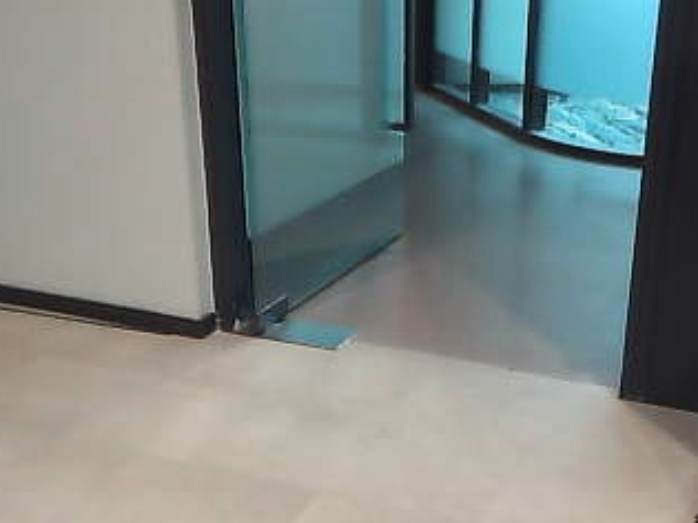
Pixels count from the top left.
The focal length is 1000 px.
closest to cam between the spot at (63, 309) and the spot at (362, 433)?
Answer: The spot at (362, 433), by the look of it.
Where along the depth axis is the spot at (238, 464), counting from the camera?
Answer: Its depth is about 2.01 m.
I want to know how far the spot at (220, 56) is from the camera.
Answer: I'd estimate 2.42 m.
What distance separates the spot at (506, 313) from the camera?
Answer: It's 2.78 m away.
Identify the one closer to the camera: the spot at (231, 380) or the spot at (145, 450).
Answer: The spot at (145, 450) is in front.
